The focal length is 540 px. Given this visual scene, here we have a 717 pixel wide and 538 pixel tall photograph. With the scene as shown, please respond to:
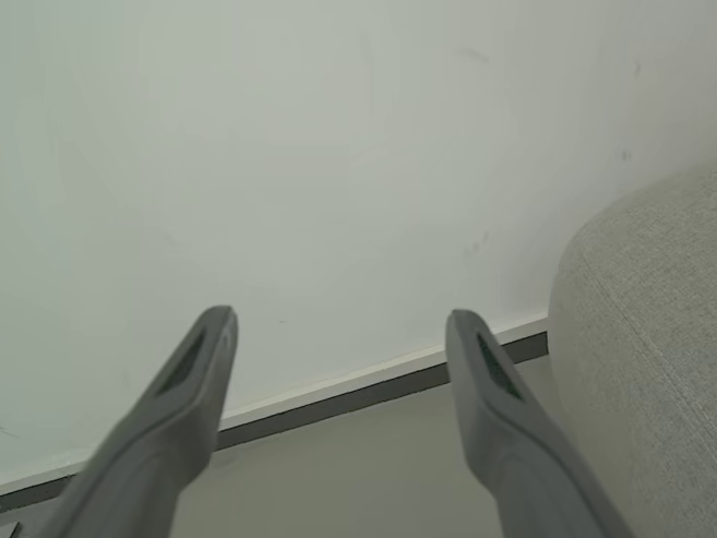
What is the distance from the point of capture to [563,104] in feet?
1.998

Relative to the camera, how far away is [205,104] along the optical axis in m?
0.614

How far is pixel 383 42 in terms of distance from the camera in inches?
22.81

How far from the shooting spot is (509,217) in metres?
0.681

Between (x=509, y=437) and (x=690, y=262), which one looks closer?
(x=509, y=437)

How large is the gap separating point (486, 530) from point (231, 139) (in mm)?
541

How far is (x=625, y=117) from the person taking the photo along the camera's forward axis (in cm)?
61.6

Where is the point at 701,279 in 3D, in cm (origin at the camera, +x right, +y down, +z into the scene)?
(19.7, 0.6, 30.9)

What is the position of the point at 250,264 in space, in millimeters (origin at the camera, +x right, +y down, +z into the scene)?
(-147, -6, 717)

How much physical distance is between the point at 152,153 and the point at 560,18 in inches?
18.88

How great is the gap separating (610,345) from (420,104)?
36.9 centimetres

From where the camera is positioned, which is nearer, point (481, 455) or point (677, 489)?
point (481, 455)

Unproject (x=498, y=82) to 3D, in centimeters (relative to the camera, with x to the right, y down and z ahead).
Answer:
(15.2, -20.5, 59.9)

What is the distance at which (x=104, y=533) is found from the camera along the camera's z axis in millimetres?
63

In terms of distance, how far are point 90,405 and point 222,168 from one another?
1.581 feet

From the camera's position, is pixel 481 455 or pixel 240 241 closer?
pixel 481 455

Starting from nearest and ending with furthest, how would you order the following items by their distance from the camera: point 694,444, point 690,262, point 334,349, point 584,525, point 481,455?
1. point 584,525
2. point 481,455
3. point 694,444
4. point 690,262
5. point 334,349

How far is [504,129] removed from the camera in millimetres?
625

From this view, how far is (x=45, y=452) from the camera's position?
909 mm

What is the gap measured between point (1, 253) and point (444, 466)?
0.661 m

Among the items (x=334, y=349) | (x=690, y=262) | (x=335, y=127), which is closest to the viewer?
(x=690, y=262)

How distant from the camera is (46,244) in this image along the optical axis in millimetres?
706

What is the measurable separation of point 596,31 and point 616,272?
334mm
